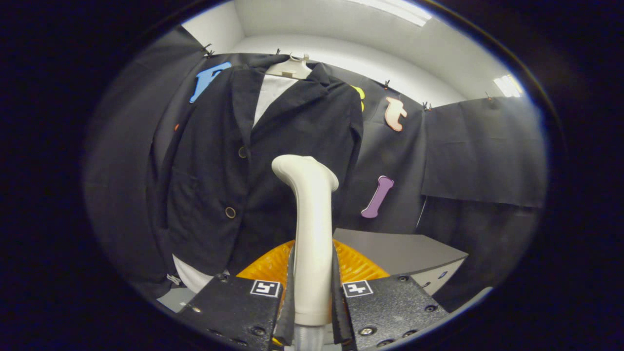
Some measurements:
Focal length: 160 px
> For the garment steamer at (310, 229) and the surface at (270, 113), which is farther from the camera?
The surface at (270, 113).
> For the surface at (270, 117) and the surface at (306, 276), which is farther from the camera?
The surface at (270, 117).
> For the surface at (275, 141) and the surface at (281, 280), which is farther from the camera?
The surface at (275, 141).
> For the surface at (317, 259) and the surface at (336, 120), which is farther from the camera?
The surface at (336, 120).
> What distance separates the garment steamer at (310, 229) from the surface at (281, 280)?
49 mm.
